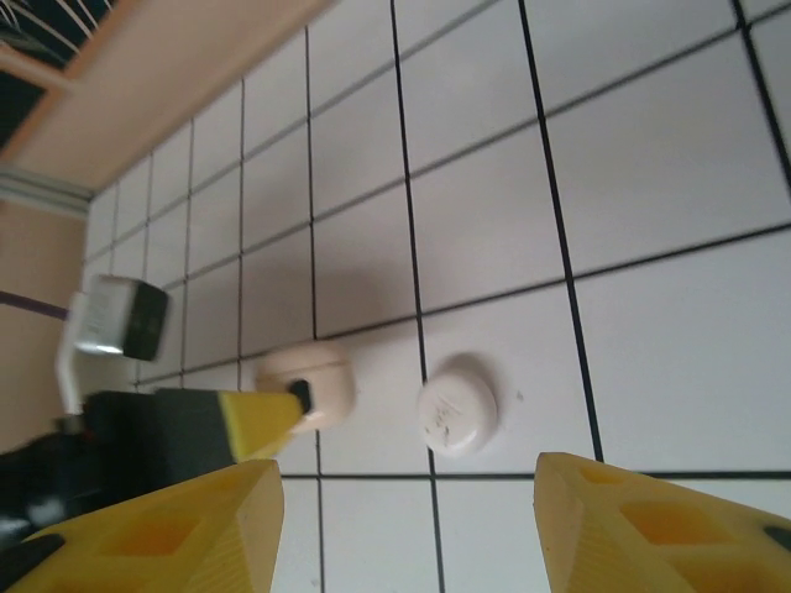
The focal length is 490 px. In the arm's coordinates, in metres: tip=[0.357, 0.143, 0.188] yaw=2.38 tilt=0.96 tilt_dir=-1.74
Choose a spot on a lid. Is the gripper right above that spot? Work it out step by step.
Lid: at (457, 408)
Going straight down, the gripper lands at: (642, 454)
Offset right in the image ≈ -0.086 m
Offset up in the image ≈ 0.025 m
Image right, in the arm's axes = (cos(yaw), sin(yaw)) = (cos(2.38), sin(2.38)) = (-0.724, 0.690)
Image up, in the arm's axes = (-sin(yaw), cos(yaw)) = (-0.690, -0.724)
Move = offset right · image right + offset up · image up = -0.086 · (-0.724, 0.690) + 0.025 · (-0.690, -0.724) = (0.045, -0.077) m
Goal = tip + move = (0.357, 0.143) + (0.045, -0.077) = (0.402, 0.066) m
Distance to move = √(0.045² + (-0.077)²) = 0.089 m
Lined up (within 0.02 m)? 0.089 ≥ 0.02, so no
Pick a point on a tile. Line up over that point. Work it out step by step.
Tile: at (687, 334)
Going straight down, the gripper lands at: (642, 454)
Offset right in the image ≈ 0.027 m
Offset up in the image ≈ 0.052 m
Image right, in the arm's axes = (cos(yaw), sin(yaw)) = (cos(2.38), sin(2.38)) = (-0.724, 0.690)
Image up, in the arm's axes = (-sin(yaw), cos(yaw)) = (-0.690, -0.724)
Move = offset right · image right + offset up · image up = 0.027 · (-0.724, 0.690) + 0.052 · (-0.690, -0.724) = (-0.055, -0.019) m
Goal = tip + move = (0.357, 0.143) + (-0.055, -0.019) = (0.302, 0.124) m
Distance to move = √((-0.055)² + (-0.019)²) = 0.058 m
Lined up already (within 0.02 m)? 0.058 ≥ 0.02, so no
